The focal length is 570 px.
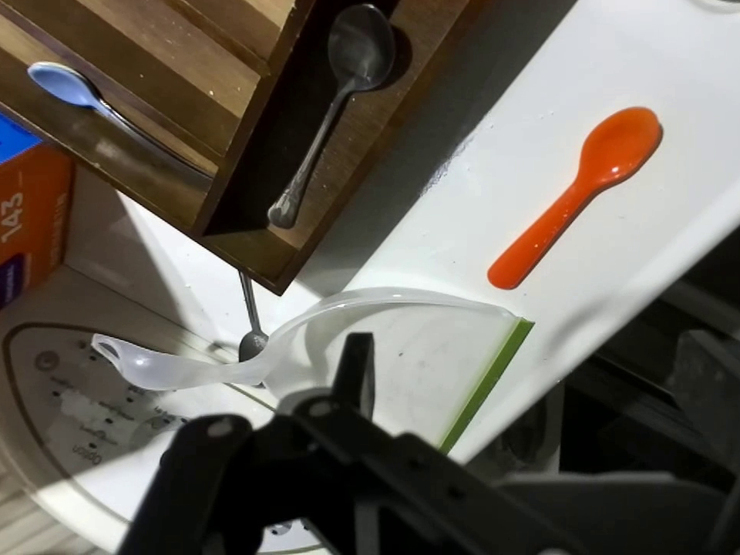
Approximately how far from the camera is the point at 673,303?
118.6cm

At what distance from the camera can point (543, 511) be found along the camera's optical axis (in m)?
0.083

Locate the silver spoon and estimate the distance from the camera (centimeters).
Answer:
(354, 75), 33.4 centimeters

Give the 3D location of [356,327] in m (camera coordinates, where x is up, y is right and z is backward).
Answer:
(-0.041, -0.010, -0.460)

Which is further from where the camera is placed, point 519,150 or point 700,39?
point 519,150

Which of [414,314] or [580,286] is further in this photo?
[414,314]

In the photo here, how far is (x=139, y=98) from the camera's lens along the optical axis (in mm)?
348

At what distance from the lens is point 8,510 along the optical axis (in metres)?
0.701

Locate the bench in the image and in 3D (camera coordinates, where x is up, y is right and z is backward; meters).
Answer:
(695, 69), at (0.110, 0.171, -0.284)

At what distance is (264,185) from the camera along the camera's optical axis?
1.356 feet

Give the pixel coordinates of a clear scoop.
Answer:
(410, 354)

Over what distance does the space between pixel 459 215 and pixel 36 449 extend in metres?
0.397

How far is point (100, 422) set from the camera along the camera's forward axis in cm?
50.7

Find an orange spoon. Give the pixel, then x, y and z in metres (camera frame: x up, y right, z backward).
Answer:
(583, 185), at (0.055, 0.129, -0.330)

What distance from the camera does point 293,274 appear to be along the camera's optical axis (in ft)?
1.297

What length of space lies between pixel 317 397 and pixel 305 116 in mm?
285

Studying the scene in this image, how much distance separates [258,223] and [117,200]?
0.129 metres

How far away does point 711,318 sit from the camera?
1.192m

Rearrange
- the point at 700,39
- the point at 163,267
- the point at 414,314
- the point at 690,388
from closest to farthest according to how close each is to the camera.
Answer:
the point at 690,388 < the point at 700,39 < the point at 414,314 < the point at 163,267

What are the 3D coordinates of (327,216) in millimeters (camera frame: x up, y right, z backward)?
(38, -26, -355)

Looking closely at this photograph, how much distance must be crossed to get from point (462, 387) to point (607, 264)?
0.522 ft
